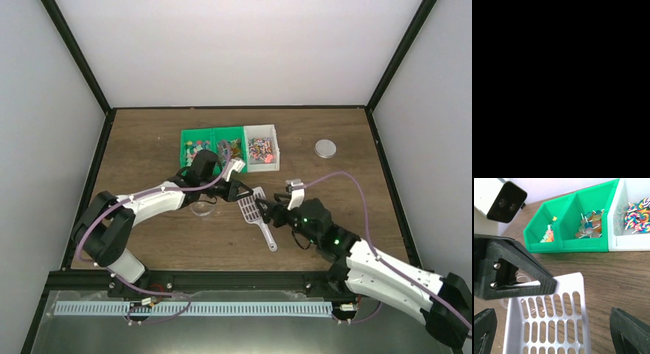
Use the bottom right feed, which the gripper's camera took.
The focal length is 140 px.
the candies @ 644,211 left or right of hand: Right
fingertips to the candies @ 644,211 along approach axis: 10.2 in
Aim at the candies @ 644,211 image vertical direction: Up
